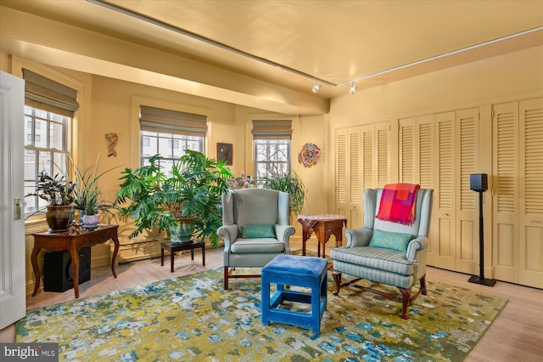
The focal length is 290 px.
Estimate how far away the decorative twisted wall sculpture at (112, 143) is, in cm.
416.4
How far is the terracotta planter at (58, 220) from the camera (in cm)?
301.2
